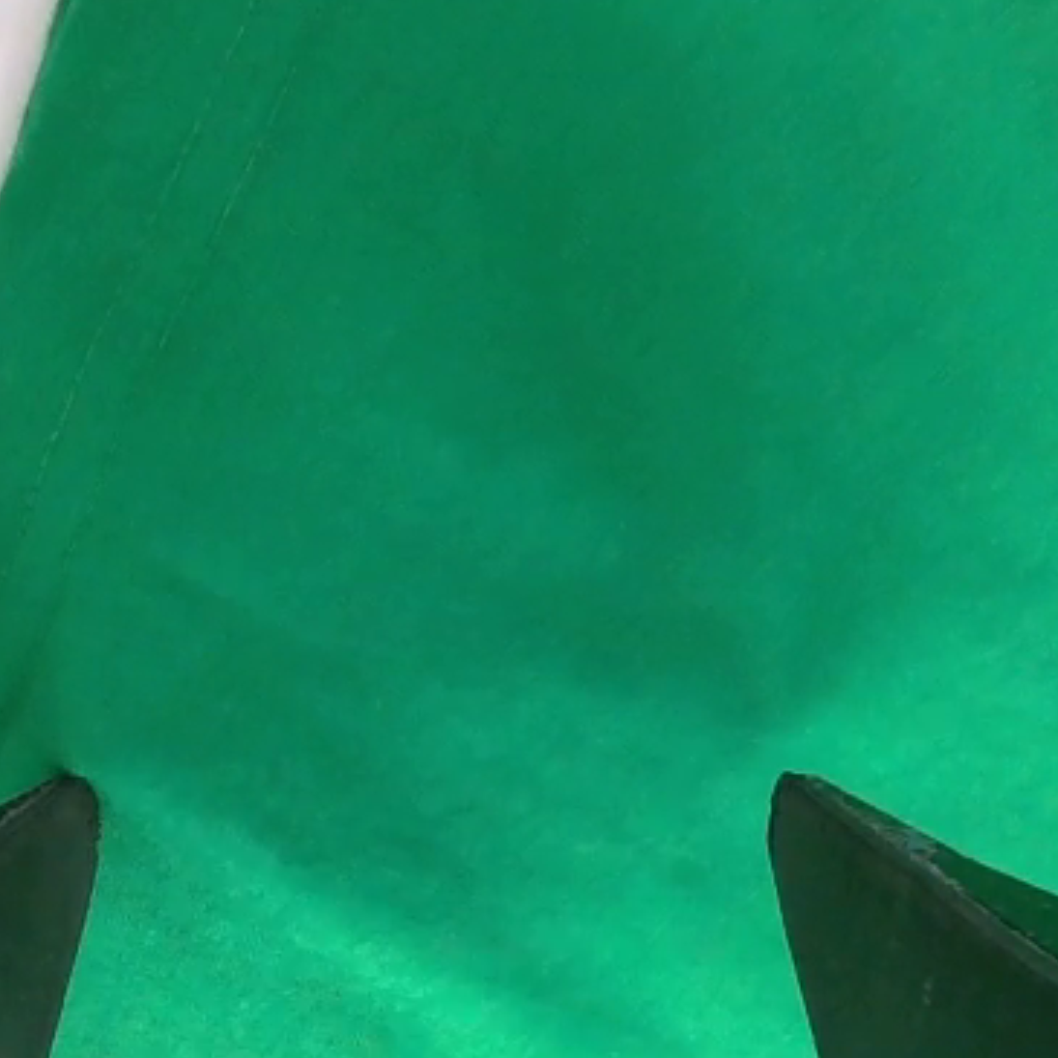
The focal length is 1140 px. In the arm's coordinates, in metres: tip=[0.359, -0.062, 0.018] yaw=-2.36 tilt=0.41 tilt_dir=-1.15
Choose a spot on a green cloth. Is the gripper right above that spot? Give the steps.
Green cloth: at (534, 404)
Going straight down, the gripper lands at: (424, 792)
Gap right in the picture: about 0.013 m
Gap up in the picture: about 0.052 m
Picture right, in the arm's axes = (cos(yaw), sin(yaw)) = (cos(-2.36), sin(-2.36)) = (-0.710, -0.704)
Picture up, in the arm's axes = (-sin(yaw), cos(yaw)) = (0.704, -0.710)
Move = gap right * picture right + gap up * picture up = 0.013 * (-0.710, -0.704) + 0.052 * (0.704, -0.710) = (0.027, -0.046) m
New position = tip + move = (0.359, -0.062) + (0.027, -0.046) = (0.386, -0.108) m
Distance to move = sqrt(0.027^2 + (-0.046)^2) = 0.053 m
Lined up (within 0.02 m)? 0.053 >= 0.02, so no
